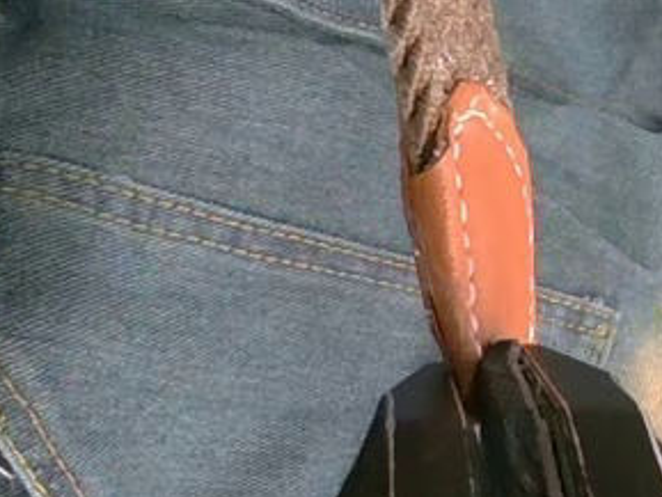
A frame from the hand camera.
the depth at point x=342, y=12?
9.0 in
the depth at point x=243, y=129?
8.0 in
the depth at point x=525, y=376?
3.2 in
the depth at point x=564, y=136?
10.6 in
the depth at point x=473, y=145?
3.6 in
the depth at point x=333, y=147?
8.6 in
